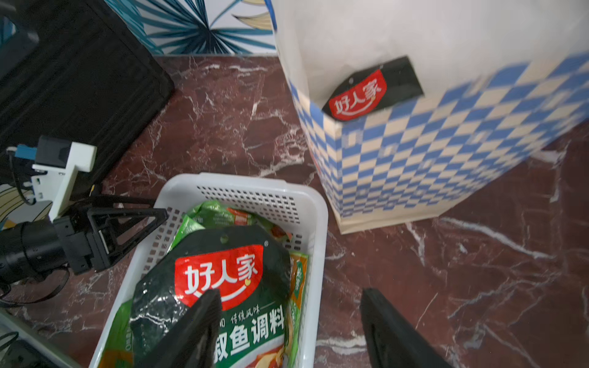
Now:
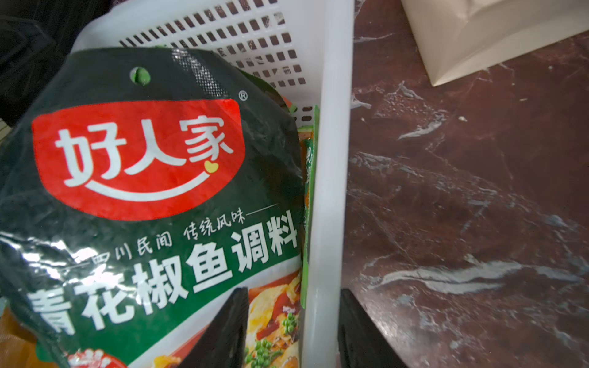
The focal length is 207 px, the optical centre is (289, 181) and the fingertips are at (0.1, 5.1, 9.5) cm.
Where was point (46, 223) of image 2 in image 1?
[171, 312]
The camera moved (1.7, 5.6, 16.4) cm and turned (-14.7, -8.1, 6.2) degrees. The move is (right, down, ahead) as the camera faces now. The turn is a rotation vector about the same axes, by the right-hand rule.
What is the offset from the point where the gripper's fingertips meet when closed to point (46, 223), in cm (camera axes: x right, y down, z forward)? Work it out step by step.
Same point in image 1: (171, 312)
Lens distortion: small
Corrected for the turn = (171, 312) rotated by (14.7, 8.1, -6.2) degrees = (227, 250)
Parallax in x = 227 − 46 = 181 px
Pixels from centre = 227 − 289 = -62 px
Depth = (focal length × move right − pixels from centre × move ahead) ÷ parallax = (207 × 1.7 − (-62) × 16.4) ÷ 181 = (351.9 − (-1016.8)) ÷ 181 = 1368.7 ÷ 181 = 7.6 cm
Right of the camera = (x − centre x) × depth ÷ focal length = (46 − 289) × 7.6 ÷ 207 = -8.9 cm
Down from the camera = (y − centre y) × depth ÷ focal length = (223 − 181) × 7.6 ÷ 207 = 1.5 cm
From the fingertips = (right, down, depth) − fingertips = (-8.9, 1.5, 7.6) − (0.1, 5.1, 9.5) = (-9.0, -3.6, -1.9) cm
Would closing now pinch that exact spot? no
